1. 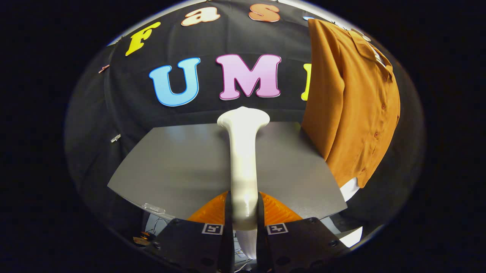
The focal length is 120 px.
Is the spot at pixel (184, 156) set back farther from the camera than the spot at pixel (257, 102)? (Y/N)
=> N.
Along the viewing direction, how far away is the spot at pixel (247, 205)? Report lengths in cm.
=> 11.2 cm or so.
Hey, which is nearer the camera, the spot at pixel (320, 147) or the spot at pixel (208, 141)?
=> It looks like the spot at pixel (320, 147) is nearer.
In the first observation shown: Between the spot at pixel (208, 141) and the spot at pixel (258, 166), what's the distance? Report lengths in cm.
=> I get 15.1 cm.
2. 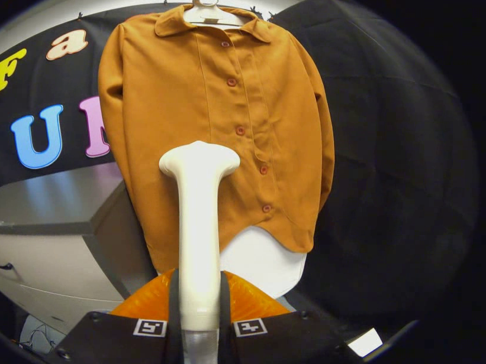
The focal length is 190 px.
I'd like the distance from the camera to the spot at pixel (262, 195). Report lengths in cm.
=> 36.4 cm from the camera.
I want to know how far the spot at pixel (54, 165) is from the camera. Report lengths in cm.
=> That's 56.5 cm.
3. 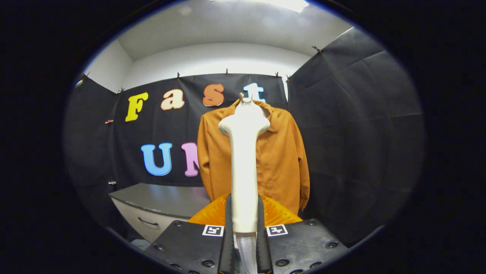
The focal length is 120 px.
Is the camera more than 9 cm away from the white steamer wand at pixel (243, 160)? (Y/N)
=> Y.
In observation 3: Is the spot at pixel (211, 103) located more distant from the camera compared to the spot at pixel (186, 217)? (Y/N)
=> Y.
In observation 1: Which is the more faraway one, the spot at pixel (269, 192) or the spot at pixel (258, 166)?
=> The farther one is the spot at pixel (258, 166).
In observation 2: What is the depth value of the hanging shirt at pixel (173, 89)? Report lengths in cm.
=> I'd say 27.4 cm.
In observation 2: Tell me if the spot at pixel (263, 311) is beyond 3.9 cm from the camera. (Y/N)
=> Y.
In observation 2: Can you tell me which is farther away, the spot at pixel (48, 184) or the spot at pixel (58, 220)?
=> The more distant is the spot at pixel (48, 184).
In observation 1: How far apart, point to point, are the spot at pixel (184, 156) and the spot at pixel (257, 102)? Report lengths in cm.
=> Roughly 59.4 cm.
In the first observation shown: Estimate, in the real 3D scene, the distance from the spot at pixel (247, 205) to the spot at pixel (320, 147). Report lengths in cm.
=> Around 24.0 cm.
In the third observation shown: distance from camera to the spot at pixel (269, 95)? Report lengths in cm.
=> Somewhere near 118.8 cm.
